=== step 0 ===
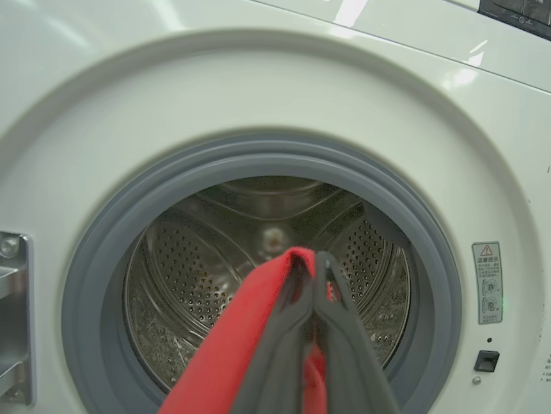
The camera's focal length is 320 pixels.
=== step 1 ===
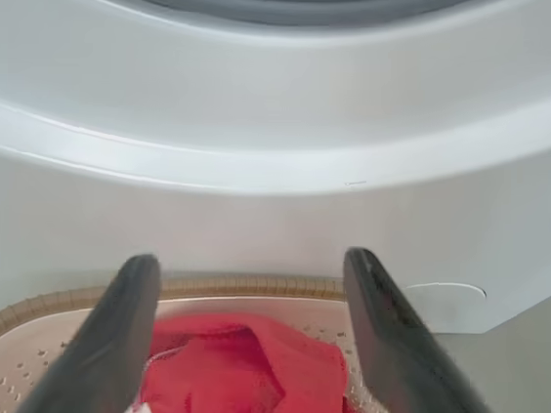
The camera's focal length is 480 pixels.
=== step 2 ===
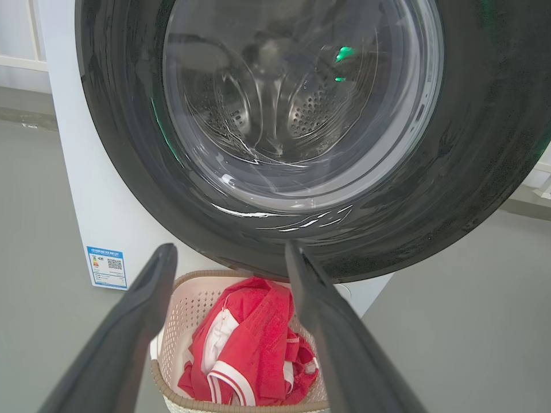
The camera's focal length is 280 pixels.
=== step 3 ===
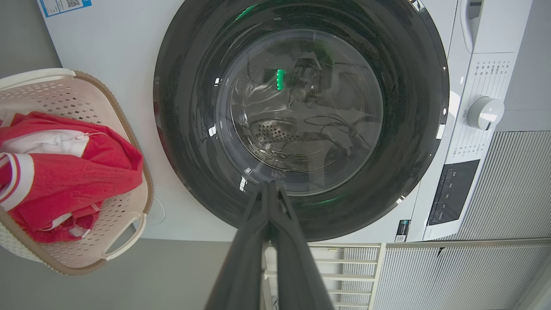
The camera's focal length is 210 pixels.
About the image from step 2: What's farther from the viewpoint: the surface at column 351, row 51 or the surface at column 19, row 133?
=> the surface at column 19, row 133
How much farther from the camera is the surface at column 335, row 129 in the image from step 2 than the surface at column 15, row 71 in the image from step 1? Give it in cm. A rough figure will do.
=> 24cm
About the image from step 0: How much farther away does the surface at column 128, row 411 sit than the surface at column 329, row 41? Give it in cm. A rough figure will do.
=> 7cm
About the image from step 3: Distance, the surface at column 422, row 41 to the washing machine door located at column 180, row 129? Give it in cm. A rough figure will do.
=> 37cm
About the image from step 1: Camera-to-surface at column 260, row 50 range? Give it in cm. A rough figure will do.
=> 16cm
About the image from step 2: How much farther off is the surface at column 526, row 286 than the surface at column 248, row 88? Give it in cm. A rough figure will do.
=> 53cm
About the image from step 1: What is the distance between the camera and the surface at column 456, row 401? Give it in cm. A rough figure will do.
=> 7cm
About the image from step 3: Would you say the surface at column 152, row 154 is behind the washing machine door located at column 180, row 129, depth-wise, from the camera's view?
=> yes
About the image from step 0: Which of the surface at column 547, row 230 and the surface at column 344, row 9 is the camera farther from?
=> the surface at column 547, row 230
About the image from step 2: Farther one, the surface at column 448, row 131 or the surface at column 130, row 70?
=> the surface at column 448, row 131
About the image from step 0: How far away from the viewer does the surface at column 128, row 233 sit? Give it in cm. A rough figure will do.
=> 21cm
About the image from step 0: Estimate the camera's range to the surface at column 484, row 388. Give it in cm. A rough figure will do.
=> 26cm
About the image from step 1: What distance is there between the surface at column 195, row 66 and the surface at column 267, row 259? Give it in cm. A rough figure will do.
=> 13cm
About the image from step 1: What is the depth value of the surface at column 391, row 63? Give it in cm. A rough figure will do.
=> 17cm
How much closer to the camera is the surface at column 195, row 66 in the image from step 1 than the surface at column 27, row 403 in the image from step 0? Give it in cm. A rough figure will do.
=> 8cm
